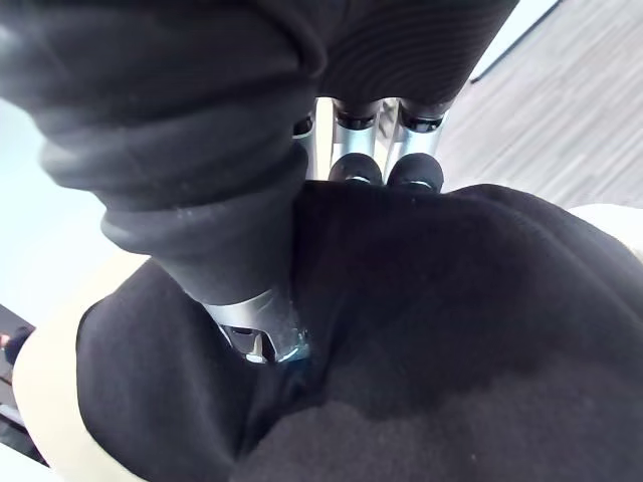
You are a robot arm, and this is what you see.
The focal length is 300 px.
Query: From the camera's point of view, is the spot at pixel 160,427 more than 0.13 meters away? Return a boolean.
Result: false
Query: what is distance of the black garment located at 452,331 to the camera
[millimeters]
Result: Estimated at 78 millimeters.
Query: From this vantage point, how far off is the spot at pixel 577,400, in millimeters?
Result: The depth is 65 millimeters.
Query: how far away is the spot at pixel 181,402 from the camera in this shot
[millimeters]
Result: Approximately 86 millimeters.
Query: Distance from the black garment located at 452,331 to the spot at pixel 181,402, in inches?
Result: Roughly 3.0 inches in a straight line.
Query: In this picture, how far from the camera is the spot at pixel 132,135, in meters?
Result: Depth: 0.047 meters.
